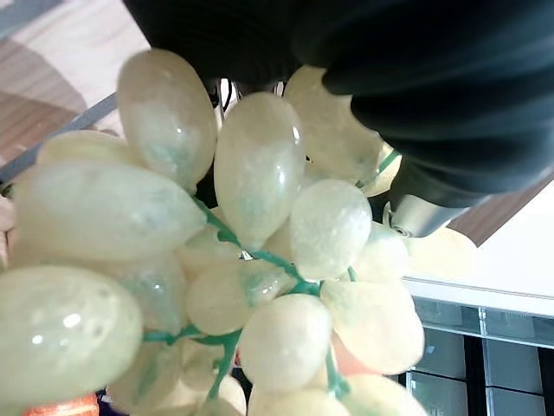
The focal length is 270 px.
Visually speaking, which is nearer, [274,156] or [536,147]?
[536,147]

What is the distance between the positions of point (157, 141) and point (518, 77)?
2.98 inches

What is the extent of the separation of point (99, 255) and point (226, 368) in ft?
0.178

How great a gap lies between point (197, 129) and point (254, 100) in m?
0.018

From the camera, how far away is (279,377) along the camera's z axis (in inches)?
3.20

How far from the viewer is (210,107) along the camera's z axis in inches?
3.03

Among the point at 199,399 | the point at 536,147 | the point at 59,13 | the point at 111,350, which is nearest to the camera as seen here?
the point at 536,147

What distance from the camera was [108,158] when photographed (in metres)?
0.075

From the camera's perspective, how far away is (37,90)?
7.10 inches

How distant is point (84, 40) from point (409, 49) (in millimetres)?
219

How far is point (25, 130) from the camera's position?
0.191m

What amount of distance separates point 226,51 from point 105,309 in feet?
0.229

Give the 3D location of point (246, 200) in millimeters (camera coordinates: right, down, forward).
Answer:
(-11, -7, 81)

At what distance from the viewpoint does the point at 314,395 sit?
8.4cm

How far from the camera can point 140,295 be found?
0.080 m

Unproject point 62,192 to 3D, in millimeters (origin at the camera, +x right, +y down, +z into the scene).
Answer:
(-52, -7, 65)

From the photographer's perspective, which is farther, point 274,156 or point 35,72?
point 35,72

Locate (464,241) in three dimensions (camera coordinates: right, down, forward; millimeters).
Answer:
(78, 7, 116)

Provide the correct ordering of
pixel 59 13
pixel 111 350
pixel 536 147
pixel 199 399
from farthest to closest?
pixel 59 13 > pixel 199 399 > pixel 111 350 > pixel 536 147

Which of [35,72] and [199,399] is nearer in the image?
[199,399]

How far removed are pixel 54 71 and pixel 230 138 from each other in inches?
7.28

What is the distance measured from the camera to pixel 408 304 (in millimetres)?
96

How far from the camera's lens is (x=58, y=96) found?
18.9 cm
